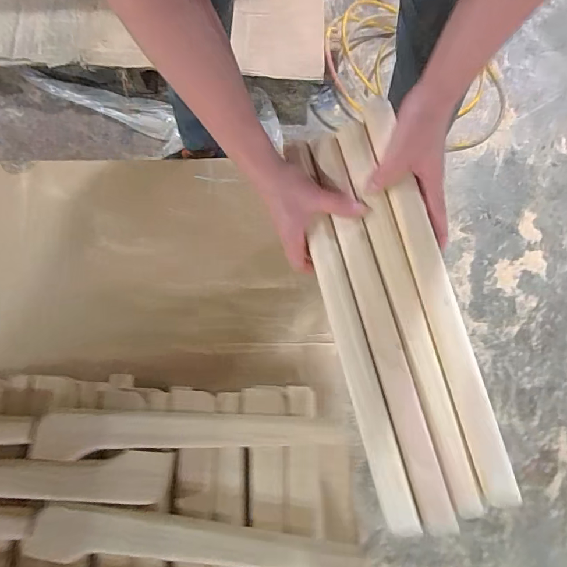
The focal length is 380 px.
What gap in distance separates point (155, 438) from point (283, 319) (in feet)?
1.011

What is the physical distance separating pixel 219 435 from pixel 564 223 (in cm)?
95.8

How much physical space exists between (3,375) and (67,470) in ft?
0.902

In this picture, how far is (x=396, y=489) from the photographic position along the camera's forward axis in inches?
14.61

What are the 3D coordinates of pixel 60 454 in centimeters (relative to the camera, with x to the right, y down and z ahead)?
(-30.1, 23.2, 51.6)

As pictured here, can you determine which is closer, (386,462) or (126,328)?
(386,462)

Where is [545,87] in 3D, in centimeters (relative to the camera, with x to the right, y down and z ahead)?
(73.3, -54.7, 106.6)

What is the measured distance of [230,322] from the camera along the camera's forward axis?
0.739 metres

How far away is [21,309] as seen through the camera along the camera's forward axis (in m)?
0.725

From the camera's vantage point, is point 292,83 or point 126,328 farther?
point 292,83

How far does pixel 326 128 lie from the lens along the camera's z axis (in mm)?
1029

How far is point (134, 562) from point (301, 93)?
1.063m

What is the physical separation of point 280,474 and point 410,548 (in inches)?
15.39

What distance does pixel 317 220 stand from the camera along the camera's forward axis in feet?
1.329

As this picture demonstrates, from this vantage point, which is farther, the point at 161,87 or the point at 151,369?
the point at 161,87

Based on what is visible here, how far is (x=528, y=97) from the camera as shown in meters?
1.059

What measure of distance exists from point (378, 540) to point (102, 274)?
2.463ft

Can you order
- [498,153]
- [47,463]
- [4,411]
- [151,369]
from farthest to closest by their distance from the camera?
[498,153] → [151,369] → [4,411] → [47,463]

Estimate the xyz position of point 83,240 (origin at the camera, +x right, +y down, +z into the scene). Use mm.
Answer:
(-408, -87, 779)

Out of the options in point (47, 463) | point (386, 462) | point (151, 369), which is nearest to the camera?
point (386, 462)

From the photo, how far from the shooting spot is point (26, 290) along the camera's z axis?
74.4 cm

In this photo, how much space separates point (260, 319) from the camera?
740 millimetres

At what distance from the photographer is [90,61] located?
2.967 ft
